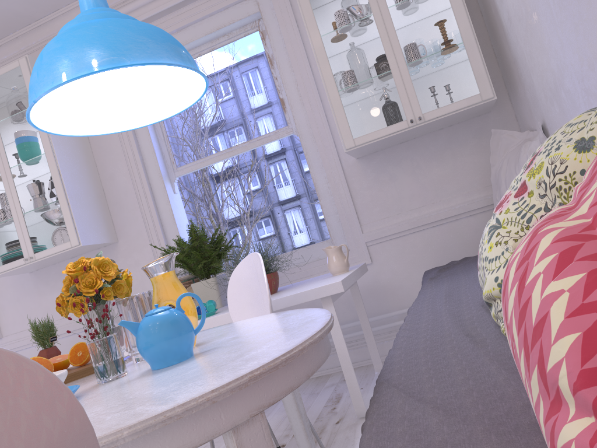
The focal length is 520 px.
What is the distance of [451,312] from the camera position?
155 cm

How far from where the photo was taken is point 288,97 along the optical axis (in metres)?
3.36

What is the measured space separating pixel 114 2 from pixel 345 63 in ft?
6.14

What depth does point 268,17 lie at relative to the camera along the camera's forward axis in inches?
133

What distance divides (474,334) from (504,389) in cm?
40

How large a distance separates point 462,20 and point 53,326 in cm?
305

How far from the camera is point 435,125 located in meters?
2.88

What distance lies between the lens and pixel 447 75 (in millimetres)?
2678

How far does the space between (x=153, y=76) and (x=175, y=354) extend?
3.62 feet

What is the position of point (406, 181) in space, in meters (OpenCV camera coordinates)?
(0.66, -0.26, 3.14)

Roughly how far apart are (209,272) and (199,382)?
2044mm

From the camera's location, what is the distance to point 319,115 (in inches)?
128

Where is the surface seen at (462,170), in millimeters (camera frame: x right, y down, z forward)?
(968, -315, 3050)

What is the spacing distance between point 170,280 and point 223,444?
1.43m

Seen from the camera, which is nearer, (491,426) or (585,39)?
(491,426)

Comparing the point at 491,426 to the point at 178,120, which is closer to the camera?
the point at 491,426

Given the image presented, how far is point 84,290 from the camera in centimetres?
144

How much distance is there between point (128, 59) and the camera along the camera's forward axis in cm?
142

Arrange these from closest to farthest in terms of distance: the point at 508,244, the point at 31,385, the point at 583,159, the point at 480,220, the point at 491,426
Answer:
the point at 31,385
the point at 491,426
the point at 583,159
the point at 508,244
the point at 480,220

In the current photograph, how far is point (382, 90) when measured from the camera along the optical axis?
109 inches

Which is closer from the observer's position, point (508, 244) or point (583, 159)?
point (583, 159)

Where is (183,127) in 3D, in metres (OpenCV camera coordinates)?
(-0.82, -0.69, 3.69)

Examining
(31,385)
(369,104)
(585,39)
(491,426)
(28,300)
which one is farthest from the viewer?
(28,300)
